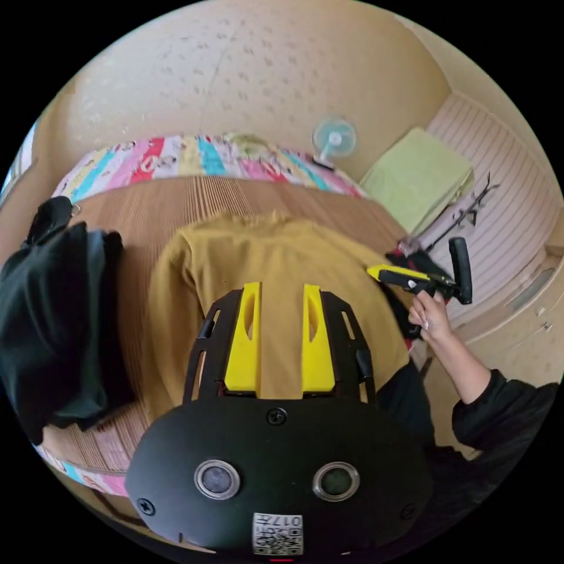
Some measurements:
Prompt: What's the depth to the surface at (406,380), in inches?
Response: 14.9 inches.

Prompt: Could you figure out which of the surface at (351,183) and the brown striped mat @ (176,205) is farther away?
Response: The surface at (351,183).

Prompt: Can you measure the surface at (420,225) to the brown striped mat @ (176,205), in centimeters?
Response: 218.7 centimeters.

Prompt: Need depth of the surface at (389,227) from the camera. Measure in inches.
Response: 34.6 inches.

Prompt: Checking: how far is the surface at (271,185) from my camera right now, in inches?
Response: 25.9 inches.

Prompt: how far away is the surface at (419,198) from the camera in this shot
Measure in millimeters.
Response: 1293 millimeters.

